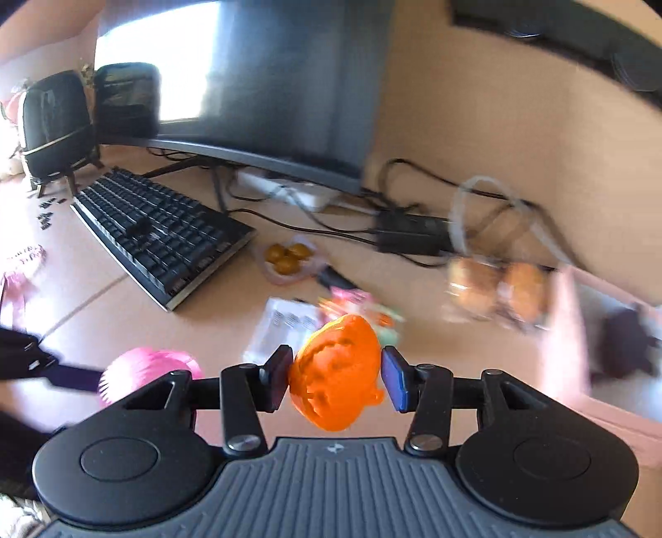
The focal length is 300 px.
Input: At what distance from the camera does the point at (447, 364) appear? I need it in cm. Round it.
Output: The distance between the lens and the point at (447, 364) is 26 centimetres.
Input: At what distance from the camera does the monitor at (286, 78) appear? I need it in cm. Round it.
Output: The distance between the lens and the monitor at (286, 78) is 28 centimetres.
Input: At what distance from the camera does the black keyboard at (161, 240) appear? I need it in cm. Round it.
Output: The distance between the lens and the black keyboard at (161, 240) is 31 centimetres.
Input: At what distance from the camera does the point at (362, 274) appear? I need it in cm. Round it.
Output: The distance between the lens and the point at (362, 274) is 34 centimetres.
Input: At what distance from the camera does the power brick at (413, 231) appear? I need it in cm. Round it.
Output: The distance between the lens and the power brick at (413, 231) is 36 centimetres.
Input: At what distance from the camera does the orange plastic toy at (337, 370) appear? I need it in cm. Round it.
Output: The distance between the lens and the orange plastic toy at (337, 370) is 11 centimetres.
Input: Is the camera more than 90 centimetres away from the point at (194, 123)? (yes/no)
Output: No.
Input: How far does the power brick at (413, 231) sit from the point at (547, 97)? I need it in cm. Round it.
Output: The distance of the point at (547, 97) from the power brick at (413, 231) is about 24 centimetres.
